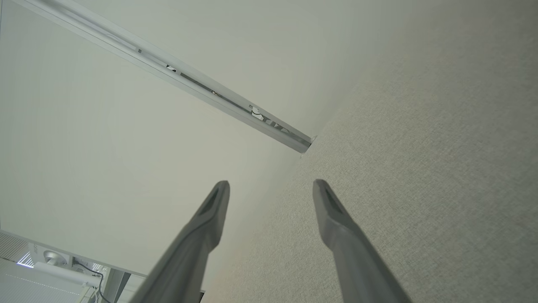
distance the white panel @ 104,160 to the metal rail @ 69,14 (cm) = 47.4
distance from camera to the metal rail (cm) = 55.8
